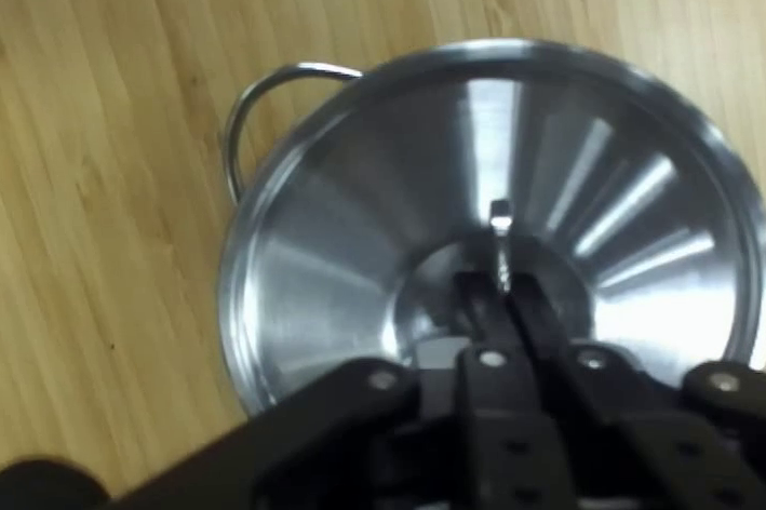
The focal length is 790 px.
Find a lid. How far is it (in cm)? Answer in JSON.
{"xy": [339, 237], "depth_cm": 17.7}
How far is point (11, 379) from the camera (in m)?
0.27
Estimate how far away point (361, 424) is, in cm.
11.0
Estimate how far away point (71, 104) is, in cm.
24.5
